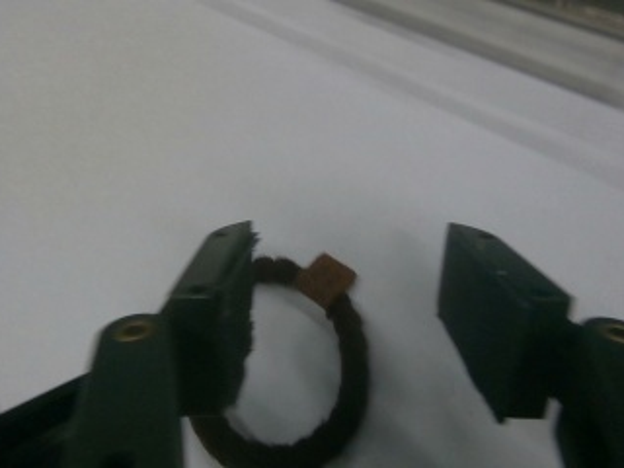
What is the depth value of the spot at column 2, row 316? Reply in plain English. The spot at column 2, row 316 appears at a camera distance of 139 millimetres.
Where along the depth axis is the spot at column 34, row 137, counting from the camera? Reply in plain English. The range from the camera to the spot at column 34, row 137 is 181 millimetres.
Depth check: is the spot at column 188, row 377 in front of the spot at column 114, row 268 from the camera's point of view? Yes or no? Yes
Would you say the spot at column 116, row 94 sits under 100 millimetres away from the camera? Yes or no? No
